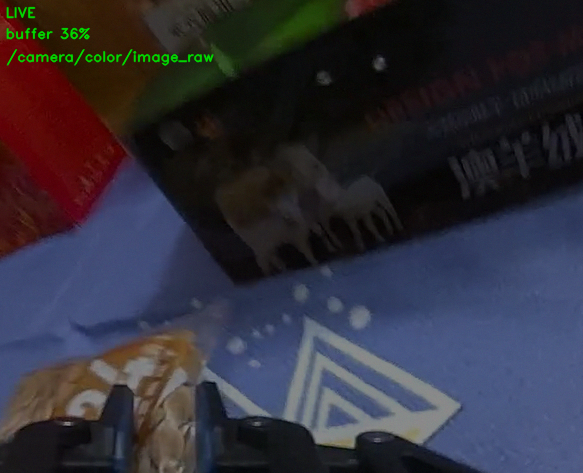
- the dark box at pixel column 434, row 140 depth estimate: 7 inches
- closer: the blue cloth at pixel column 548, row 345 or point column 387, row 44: the blue cloth at pixel column 548, row 345
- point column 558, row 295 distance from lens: 6 inches
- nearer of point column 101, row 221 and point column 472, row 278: point column 472, row 278
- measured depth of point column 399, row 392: 6 inches
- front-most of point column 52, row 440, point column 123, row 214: point column 52, row 440
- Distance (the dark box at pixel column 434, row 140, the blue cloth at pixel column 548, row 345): 3 inches
